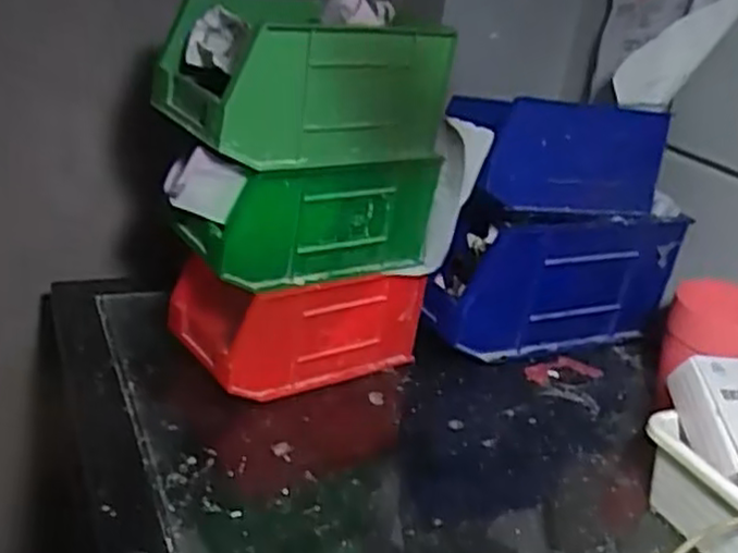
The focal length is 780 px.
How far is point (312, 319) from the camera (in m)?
0.56
